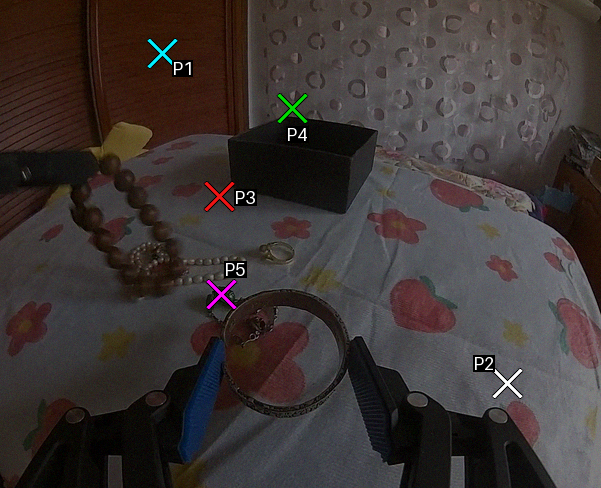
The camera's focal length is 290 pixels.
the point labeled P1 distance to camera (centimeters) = 80.2
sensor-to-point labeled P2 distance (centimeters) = 12.3
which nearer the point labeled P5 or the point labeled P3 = point labeled P5
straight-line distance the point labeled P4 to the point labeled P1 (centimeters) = 143.9
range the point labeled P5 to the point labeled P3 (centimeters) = 15.1
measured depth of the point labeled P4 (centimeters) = 212.3
